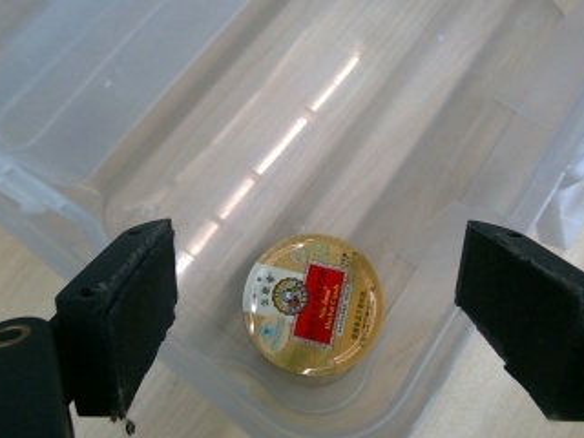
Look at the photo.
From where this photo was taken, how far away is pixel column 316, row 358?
19.0 cm.
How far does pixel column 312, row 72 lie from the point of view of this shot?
26.5 cm.
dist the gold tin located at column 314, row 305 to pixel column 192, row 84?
16.7 cm.
